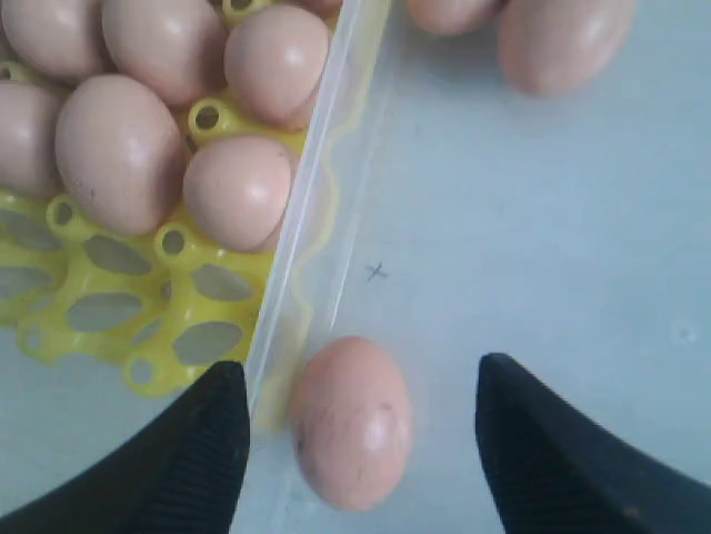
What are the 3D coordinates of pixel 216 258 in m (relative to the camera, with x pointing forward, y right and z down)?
(0.200, -0.050, 0.005)

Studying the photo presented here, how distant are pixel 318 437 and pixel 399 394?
3.1 cm

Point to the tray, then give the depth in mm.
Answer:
(67, 323), 211 mm

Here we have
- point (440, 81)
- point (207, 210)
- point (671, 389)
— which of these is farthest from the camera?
point (440, 81)

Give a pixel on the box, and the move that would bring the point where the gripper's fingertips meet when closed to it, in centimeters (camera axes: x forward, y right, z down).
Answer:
[323, 167], offset (7.3, -1.2, -6.1)

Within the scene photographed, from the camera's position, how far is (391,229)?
0.23 m

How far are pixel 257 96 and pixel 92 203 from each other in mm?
67

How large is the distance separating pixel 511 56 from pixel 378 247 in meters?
0.09

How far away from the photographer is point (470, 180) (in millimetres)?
222

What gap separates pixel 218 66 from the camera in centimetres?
20.0

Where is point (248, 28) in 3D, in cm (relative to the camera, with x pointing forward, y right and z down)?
(17.6, -3.4, -6.9)

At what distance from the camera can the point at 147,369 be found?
0.20m

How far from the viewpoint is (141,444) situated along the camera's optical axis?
85 mm

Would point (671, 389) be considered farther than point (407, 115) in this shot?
No

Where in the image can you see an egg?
(353, 423)

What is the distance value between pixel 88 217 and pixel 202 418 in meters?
0.14

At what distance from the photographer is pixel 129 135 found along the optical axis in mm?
179

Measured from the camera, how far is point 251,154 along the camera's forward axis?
6.58 inches

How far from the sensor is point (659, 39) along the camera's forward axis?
0.706 feet

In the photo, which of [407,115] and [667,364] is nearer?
[667,364]
